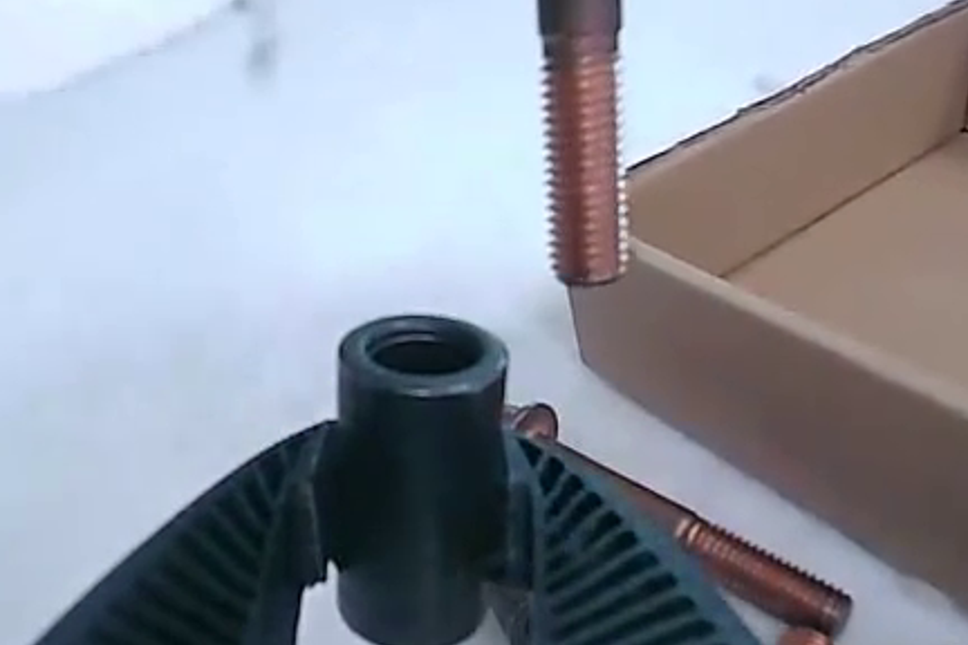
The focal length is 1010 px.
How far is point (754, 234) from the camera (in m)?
0.260
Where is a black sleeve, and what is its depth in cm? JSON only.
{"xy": [422, 451], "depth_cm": 10.9}
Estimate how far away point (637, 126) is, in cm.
34.0
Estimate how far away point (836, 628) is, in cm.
16.4
